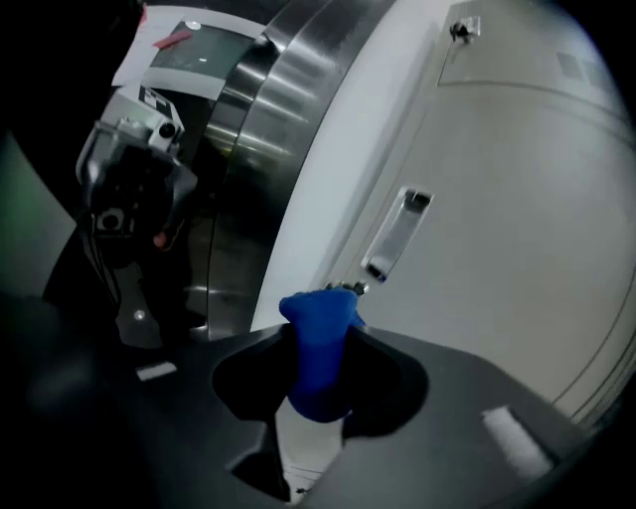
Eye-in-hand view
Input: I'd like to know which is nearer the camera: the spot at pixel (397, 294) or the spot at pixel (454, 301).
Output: the spot at pixel (454, 301)
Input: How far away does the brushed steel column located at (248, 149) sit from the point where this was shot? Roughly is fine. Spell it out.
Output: thirteen centimetres
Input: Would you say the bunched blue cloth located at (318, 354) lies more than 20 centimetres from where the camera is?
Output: no
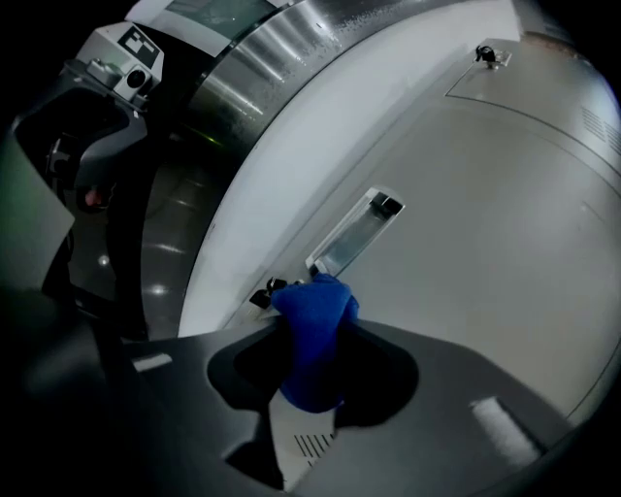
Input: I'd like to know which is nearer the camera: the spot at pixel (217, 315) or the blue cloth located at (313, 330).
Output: the blue cloth located at (313, 330)
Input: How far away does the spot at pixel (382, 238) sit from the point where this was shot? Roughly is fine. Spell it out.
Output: eleven centimetres
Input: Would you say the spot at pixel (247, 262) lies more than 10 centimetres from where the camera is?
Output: yes
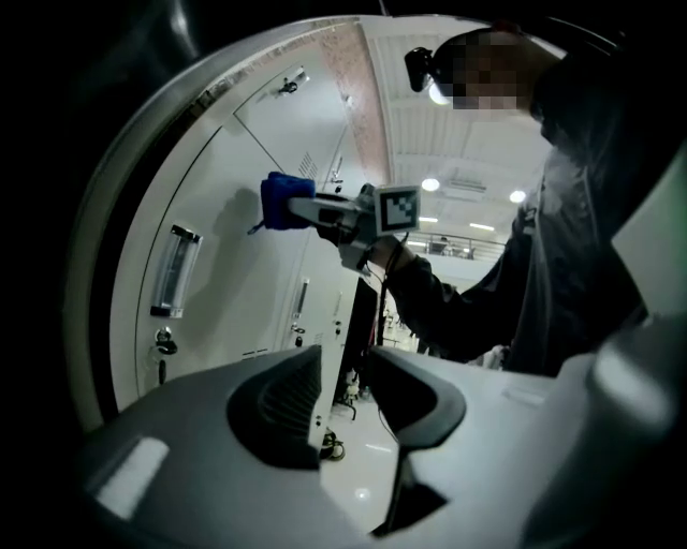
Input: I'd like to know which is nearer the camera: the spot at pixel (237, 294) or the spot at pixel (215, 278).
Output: the spot at pixel (215, 278)
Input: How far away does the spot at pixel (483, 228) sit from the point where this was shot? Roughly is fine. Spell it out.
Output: four hundred thirty centimetres
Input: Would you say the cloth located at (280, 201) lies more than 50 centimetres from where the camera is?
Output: no
